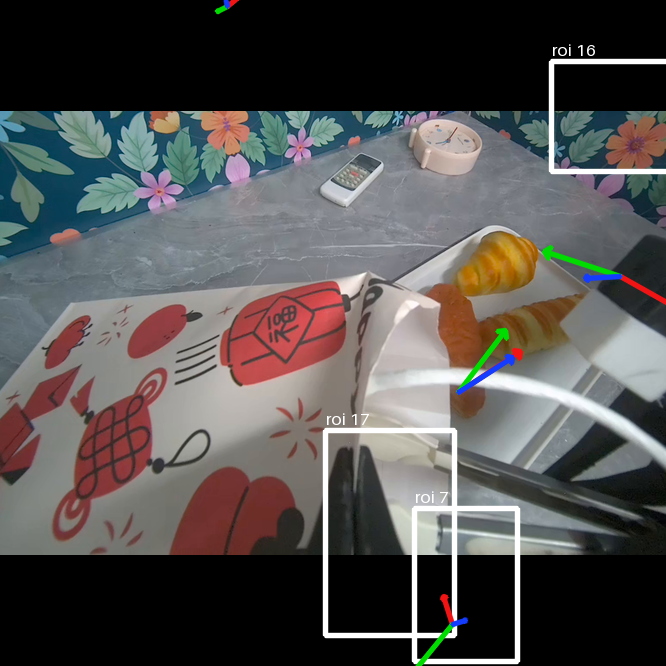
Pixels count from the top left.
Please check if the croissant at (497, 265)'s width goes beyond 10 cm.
no
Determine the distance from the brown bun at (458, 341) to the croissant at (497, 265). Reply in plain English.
Roughly 12.6 cm in a straight line.
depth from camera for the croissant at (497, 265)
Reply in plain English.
Close to 36.0 cm.
